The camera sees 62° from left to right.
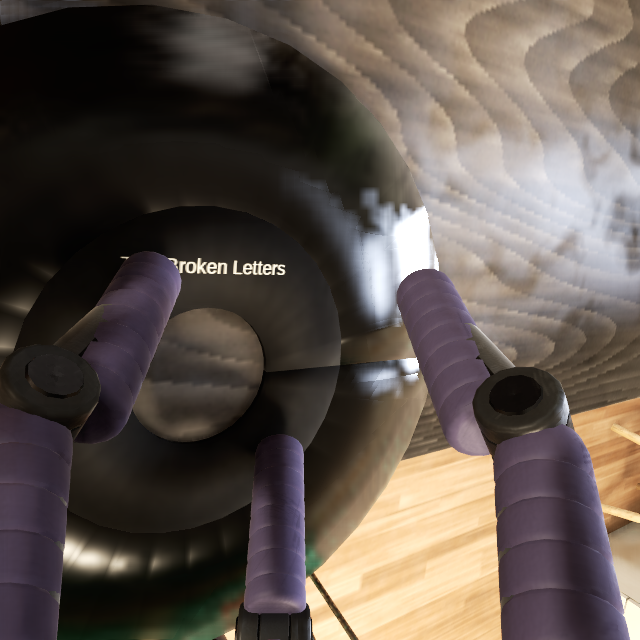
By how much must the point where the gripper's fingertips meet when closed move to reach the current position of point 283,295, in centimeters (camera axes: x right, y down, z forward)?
(-0.2, -1.9, 2.1)

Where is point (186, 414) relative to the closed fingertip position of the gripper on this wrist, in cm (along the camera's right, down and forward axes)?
(-2.8, 1.3, 1.6)

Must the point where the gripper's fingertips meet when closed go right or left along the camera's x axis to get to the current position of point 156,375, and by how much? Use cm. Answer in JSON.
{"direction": "left", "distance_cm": 3.4}

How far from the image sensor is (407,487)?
4.370 feet

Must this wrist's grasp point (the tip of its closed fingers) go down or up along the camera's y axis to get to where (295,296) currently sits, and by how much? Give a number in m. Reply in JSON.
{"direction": "up", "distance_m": 0.019}

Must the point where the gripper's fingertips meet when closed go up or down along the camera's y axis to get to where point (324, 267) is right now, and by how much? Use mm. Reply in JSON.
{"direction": "up", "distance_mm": 28}

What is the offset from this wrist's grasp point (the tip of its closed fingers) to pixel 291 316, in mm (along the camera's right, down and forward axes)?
(0, -13, 24)

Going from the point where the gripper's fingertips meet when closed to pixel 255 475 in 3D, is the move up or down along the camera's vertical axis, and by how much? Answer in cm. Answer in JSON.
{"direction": "down", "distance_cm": 3.0}

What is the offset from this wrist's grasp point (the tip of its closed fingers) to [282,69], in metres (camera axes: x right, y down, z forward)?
(-0.001, -0.075, 0.005)

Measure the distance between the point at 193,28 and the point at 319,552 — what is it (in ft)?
0.53

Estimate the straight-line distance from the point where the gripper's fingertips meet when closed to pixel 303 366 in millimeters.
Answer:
31

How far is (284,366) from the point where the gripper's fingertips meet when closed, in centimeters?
2.7

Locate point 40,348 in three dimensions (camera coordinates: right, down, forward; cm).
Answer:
(-4.1, 0.4, 8.0)

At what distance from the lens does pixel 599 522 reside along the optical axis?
69mm

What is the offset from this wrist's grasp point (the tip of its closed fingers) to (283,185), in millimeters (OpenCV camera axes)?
(-2, -48, 13)

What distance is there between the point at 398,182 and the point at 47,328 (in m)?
0.10

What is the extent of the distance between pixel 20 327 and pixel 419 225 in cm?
11.6

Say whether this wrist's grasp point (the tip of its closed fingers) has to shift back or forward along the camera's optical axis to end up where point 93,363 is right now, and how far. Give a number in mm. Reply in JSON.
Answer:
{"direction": "back", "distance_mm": 43}

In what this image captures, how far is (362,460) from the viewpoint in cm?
18.4

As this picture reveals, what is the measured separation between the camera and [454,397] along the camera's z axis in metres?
0.09
